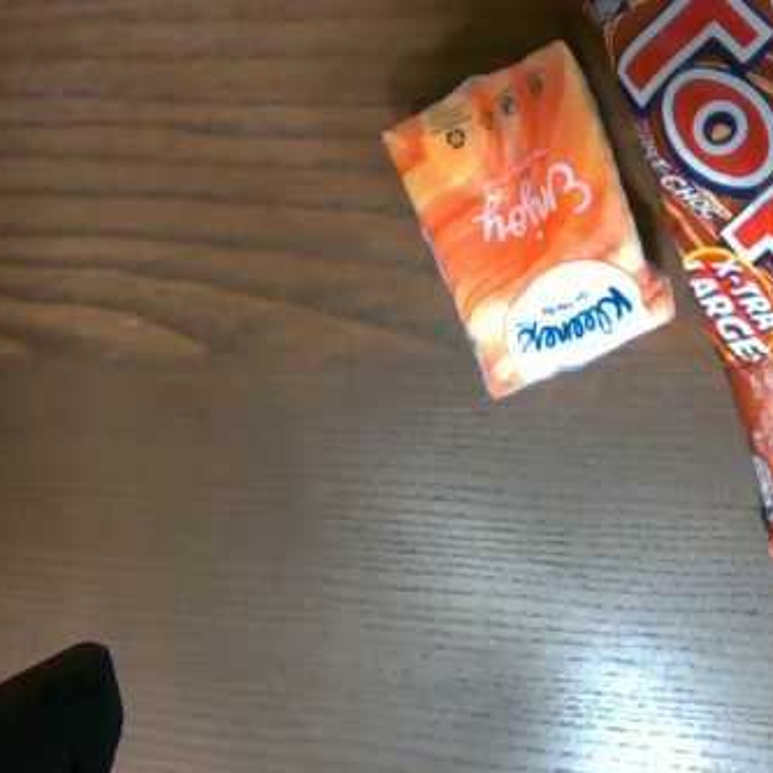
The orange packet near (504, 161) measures 48 mm across.
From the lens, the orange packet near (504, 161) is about 183 mm away.
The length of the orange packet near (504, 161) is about 74 mm.
